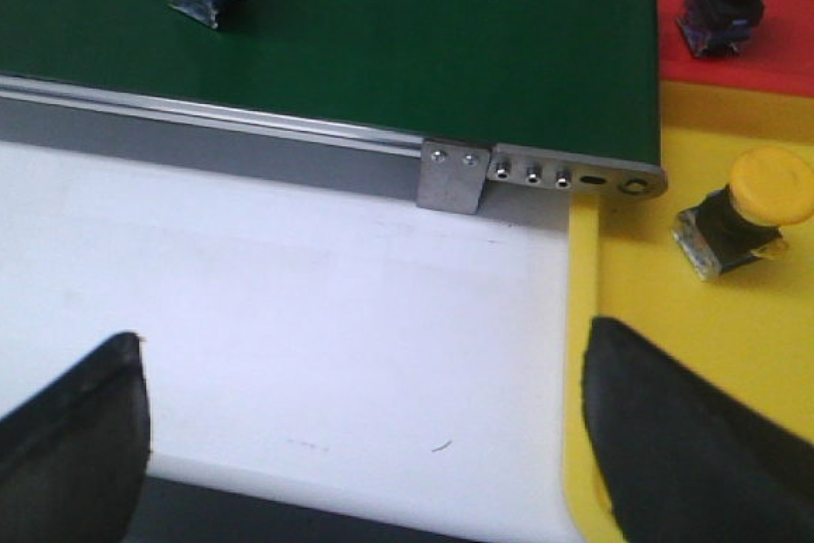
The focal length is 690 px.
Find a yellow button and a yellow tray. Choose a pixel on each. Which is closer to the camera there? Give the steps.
Yellow button: at (772, 180), depth ≈ 31.1 cm
Yellow tray: at (740, 328), depth ≈ 35.3 cm
Comparison: 31.1 < 35.3
Closer: yellow button
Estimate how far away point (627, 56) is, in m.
0.348
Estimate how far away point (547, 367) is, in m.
0.346
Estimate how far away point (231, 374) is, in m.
0.349
